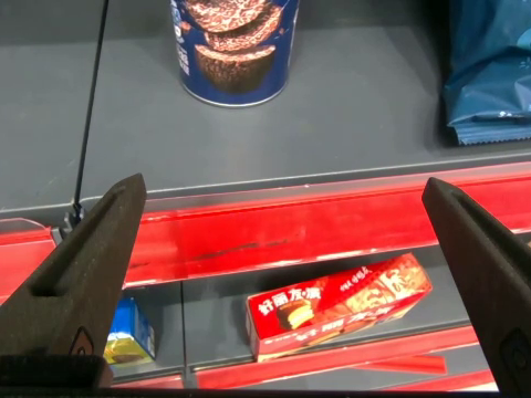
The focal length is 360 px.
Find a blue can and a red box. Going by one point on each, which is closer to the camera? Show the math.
Blue can: at (235, 33), depth ≈ 18.1 cm
Red box: at (315, 310), depth ≈ 45.1 cm
Compare the depths: 18.1 < 45.1
Answer: blue can
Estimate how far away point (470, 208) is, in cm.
10.2
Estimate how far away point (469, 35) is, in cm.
20.0
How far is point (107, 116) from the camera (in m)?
0.20
